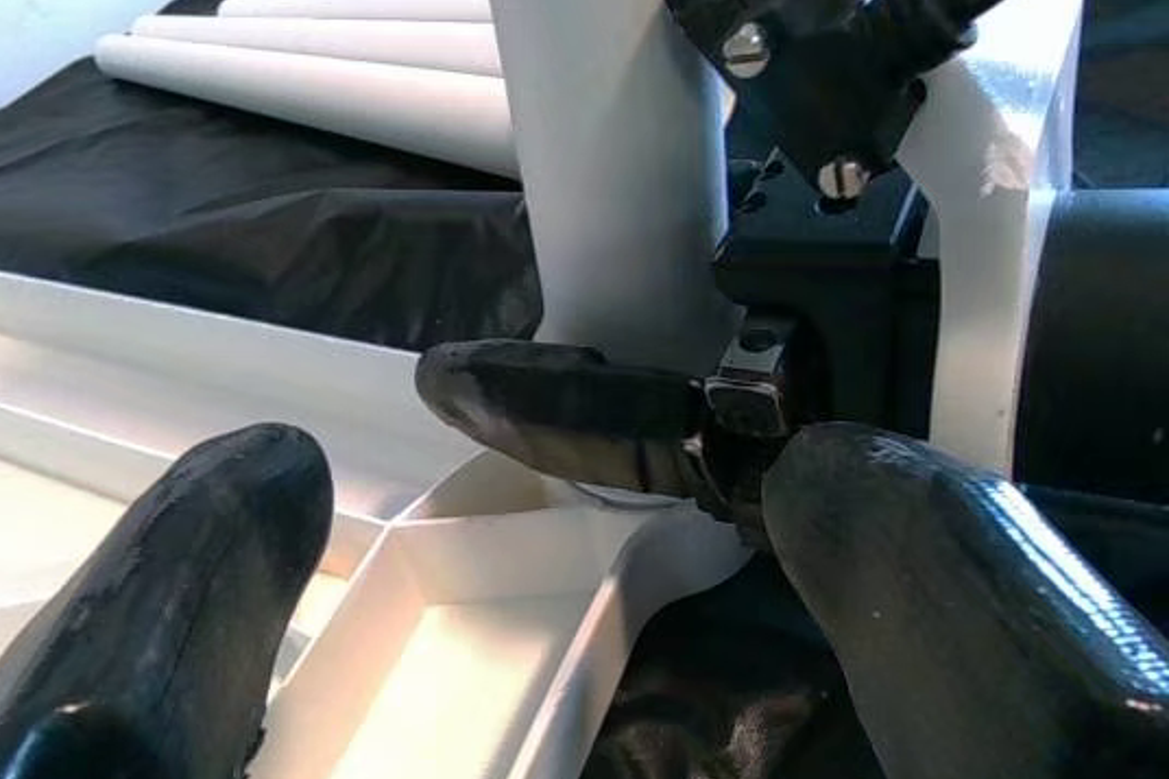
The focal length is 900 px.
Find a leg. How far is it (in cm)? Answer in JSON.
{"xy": [589, 114], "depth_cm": 13.2}
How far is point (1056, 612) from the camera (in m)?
0.061
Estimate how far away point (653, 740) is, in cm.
15.8
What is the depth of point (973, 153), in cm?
10.1
